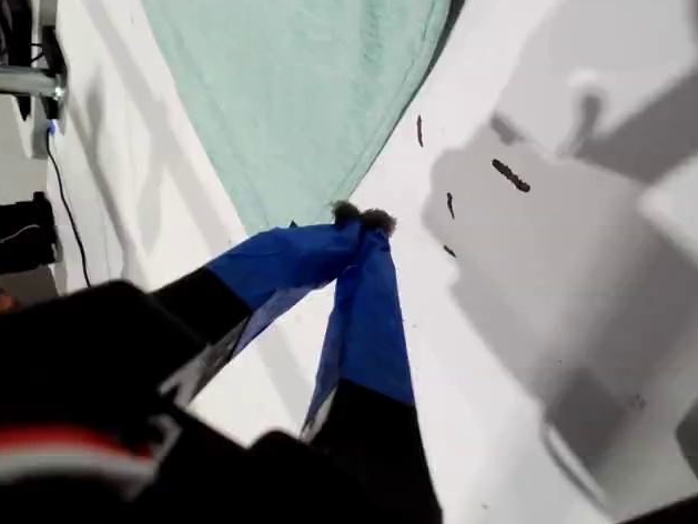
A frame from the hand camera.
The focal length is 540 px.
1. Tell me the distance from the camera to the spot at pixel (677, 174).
The spot at pixel (677, 174) lies at roughly 14.0 cm from the camera.
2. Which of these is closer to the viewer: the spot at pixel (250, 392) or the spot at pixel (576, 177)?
Of the two, the spot at pixel (250, 392) and the spot at pixel (576, 177), the one nearest the camera is the spot at pixel (576, 177).
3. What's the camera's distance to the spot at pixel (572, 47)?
The photo places the spot at pixel (572, 47) at a depth of 15.6 cm.
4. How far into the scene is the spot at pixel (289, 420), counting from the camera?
The spot at pixel (289, 420) has a depth from the camera of 31.0 cm.
